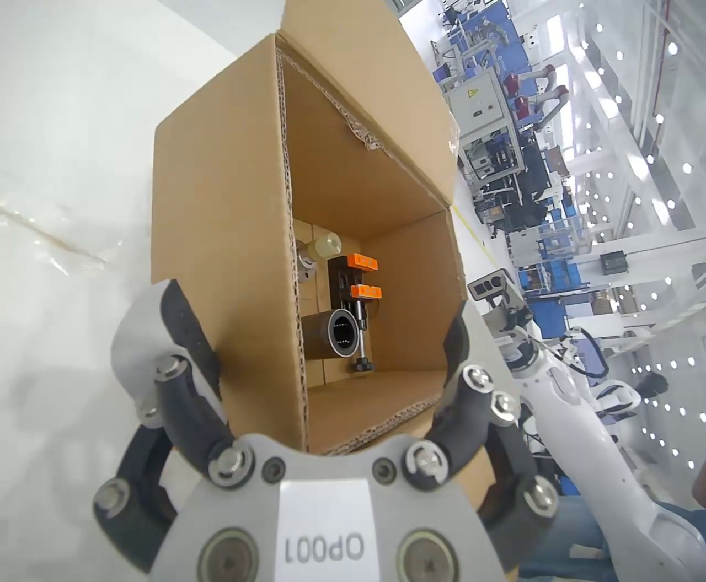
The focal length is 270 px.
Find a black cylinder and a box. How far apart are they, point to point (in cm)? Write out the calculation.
Black cylinder: at (329, 334), depth: about 26.7 cm
Box: at (312, 132), depth: about 22.9 cm
Difference across the image: about 18.4 cm
Depth difference = 26.7 - 22.9 = 3.8 cm
Straight-line distance = sqrt(difference across the image^2 + depth difference^2) = sqrt(18.4^2 + 3.8^2) = 18.8 cm
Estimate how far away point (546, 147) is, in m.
5.155
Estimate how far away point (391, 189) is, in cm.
32.5
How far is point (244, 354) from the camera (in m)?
0.142
